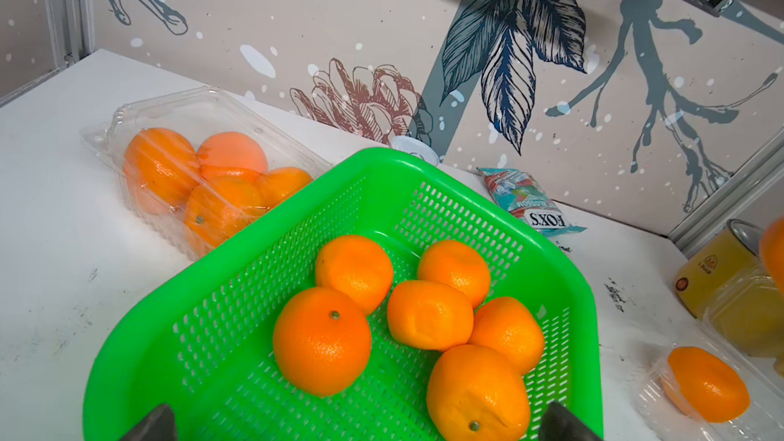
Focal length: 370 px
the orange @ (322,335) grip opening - 73 millimetres
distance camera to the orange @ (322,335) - 265 millimetres
